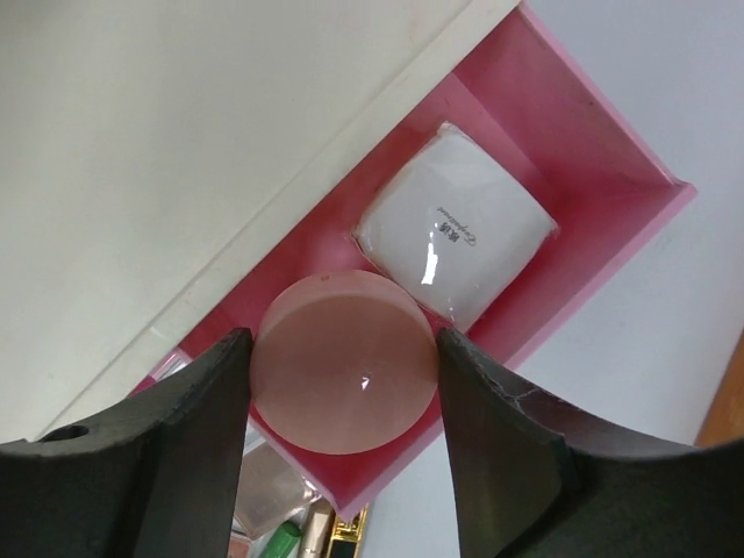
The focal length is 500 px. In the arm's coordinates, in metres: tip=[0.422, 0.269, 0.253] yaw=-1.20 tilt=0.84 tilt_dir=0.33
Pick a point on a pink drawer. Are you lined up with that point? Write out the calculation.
Pink drawer: at (517, 95)
Spot straight below the gripper: (344, 337)
Gap right in the image ≈ 0.065 m
Gap up in the image ≈ 0.082 m
Image right, in the arm's axes = (cos(yaw), sin(yaw)) = (cos(-1.20), sin(-1.20)) = (0.362, -0.932)
Image up, in the arm's axes = (-sin(yaw), cos(yaw)) = (0.932, 0.362)
Move = gap right × image right + gap up × image up = 0.065 × (0.362, -0.932) + 0.082 × (0.932, 0.362) = (0.100, -0.031) m
Goal = tip + move = (0.422, 0.269) + (0.100, -0.031) = (0.522, 0.238) m
Distance to move = √(0.100² + (-0.031)²) = 0.105 m
Lined up (within 0.02 m)? 0.105 ≥ 0.02, so no
